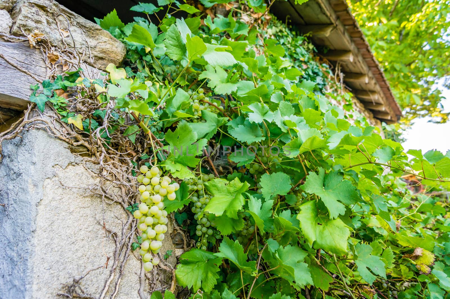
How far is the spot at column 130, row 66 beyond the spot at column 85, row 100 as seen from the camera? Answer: 7.2 inches
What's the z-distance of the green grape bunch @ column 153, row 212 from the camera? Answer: 21.0 inches
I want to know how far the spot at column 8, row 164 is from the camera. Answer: 21.3 inches
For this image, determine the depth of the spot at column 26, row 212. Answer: 19.4 inches
